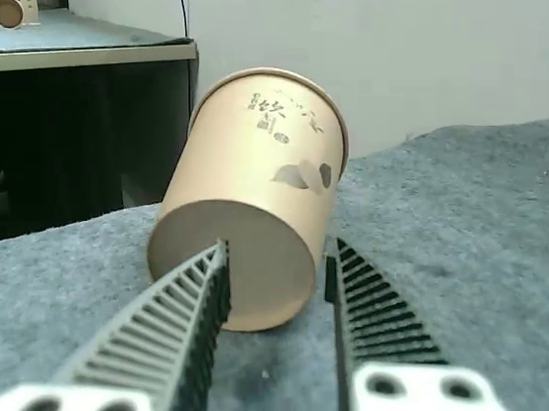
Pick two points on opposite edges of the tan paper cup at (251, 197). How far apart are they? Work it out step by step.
Real size ≈ 5.1 cm
Edges: (175, 171), (326, 224)
Apparent size = √((326 − 175)² + (224 − 171)²) = 160 px
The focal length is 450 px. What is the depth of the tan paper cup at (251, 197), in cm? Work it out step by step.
Depth = focal length × real size / apparent size = 450 × 5.1 / 160 = 14.3 cm
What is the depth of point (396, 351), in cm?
8.4
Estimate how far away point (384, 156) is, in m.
0.280
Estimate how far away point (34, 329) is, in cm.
13.7
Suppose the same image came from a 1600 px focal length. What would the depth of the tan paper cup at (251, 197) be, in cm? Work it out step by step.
Depth = focal length × real size / apparent size = 1600 × 5.1 / 160 = 51.0 cm
